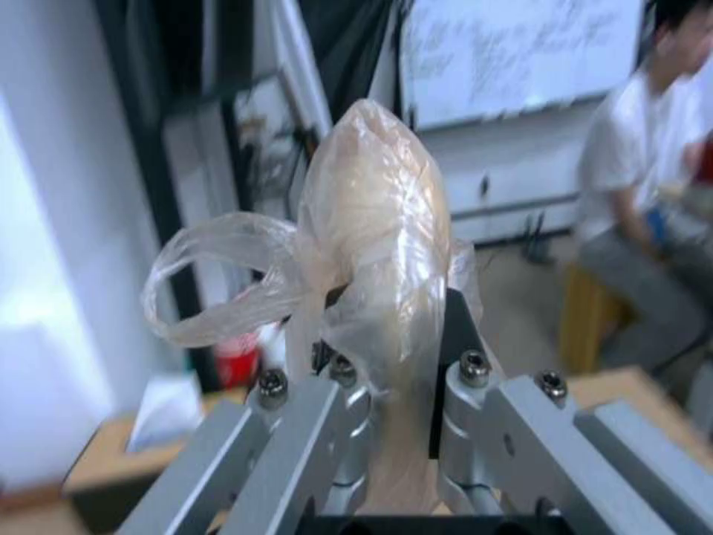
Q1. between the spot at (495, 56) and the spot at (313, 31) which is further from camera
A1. That would be the spot at (495, 56).

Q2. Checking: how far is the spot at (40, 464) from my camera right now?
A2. The spot at (40, 464) sits about 54.7 cm away.

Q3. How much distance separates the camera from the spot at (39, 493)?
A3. Approximately 56.1 cm.

